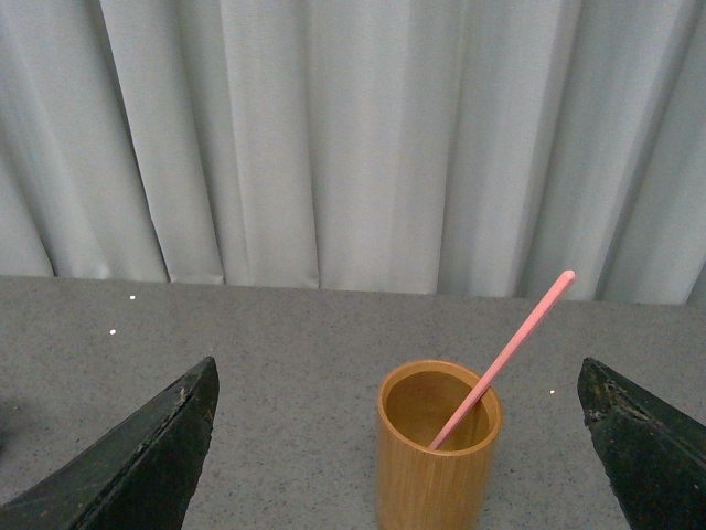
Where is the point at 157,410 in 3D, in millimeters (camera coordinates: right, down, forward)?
(-36, 25, 79)

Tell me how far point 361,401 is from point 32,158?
552 mm

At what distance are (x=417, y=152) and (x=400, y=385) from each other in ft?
1.008

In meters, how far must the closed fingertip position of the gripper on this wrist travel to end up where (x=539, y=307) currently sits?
0.211

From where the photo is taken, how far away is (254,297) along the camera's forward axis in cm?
61.5

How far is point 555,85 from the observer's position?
497 millimetres

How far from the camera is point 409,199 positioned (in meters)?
0.555

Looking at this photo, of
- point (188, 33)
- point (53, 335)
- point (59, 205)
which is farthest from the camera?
point (59, 205)

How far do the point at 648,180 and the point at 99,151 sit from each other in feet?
2.348

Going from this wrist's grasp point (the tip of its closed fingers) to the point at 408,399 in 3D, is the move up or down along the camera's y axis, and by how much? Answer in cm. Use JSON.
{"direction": "down", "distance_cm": 7.5}

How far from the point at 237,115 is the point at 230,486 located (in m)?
0.384

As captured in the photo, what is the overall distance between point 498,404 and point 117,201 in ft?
1.758

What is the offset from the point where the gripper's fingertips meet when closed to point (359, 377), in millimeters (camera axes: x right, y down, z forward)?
(-2, 95, 386)

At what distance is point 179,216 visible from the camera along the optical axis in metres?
0.581

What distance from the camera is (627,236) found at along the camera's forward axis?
0.628 meters

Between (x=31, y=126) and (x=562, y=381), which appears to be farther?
(x=31, y=126)

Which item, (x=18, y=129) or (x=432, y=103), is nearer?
(x=432, y=103)

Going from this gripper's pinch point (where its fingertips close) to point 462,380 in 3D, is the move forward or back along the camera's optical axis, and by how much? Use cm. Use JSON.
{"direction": "forward", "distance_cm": 21.7}

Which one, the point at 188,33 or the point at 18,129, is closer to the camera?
the point at 188,33

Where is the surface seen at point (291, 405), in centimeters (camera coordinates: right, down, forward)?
(-6.4, 13.9, 45.0)

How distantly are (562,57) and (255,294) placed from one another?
47.9 centimetres

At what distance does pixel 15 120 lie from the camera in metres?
0.570

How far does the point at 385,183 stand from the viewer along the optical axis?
0.550 meters

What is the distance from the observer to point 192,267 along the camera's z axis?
63.2 cm

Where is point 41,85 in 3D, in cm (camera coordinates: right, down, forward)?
(-36.8, -21.8, 51.2)

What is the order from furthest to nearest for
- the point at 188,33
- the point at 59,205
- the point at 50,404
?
the point at 59,205, the point at 188,33, the point at 50,404

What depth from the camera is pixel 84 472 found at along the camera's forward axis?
0.215 ft
